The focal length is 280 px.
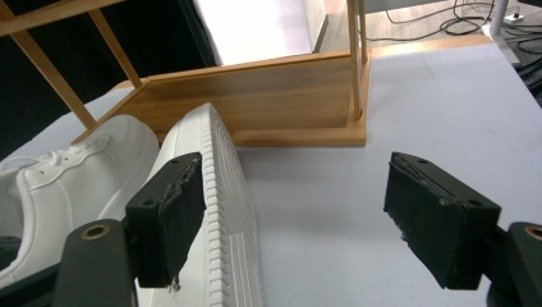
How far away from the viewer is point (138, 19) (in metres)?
1.568

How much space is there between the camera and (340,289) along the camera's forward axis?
0.195 metres

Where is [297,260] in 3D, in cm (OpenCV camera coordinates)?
(2.1, 8.5, 21.9)

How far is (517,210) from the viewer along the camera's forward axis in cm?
20.4

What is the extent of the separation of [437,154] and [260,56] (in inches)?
75.32

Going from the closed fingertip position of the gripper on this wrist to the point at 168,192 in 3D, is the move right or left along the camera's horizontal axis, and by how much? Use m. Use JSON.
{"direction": "left", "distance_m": 0.036}

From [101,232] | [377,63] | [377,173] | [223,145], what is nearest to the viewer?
[101,232]

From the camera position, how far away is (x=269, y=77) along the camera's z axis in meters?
0.460

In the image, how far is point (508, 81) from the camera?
311 mm

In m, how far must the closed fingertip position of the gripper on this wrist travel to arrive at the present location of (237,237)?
0.078

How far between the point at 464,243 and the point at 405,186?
0.078 ft

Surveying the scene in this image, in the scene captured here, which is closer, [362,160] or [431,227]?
[431,227]

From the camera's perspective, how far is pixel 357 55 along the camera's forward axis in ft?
0.891

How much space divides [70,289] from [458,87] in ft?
1.277

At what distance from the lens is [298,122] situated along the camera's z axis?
0.347 metres

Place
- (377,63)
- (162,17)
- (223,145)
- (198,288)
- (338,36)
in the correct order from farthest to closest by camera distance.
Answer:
1. (338,36)
2. (162,17)
3. (377,63)
4. (223,145)
5. (198,288)

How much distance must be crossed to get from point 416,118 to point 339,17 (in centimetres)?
249.3

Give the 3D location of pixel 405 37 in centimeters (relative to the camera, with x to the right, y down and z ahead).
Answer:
(91.9, -78.3, 187.4)

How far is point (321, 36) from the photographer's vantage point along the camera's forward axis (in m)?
2.157

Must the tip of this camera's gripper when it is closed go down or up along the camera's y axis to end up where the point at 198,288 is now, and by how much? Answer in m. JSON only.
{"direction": "down", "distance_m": 0.056}

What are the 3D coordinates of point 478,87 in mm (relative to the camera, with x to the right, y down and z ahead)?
(238, -75, 315)

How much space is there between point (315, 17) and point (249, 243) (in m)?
2.157

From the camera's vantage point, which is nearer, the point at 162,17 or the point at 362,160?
the point at 362,160

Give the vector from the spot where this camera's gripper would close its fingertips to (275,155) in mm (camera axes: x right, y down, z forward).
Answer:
(-3, -4, 205)

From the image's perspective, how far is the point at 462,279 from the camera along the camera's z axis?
6.9 centimetres

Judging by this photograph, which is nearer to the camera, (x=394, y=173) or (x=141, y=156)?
(x=394, y=173)

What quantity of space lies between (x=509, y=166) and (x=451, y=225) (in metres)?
0.227
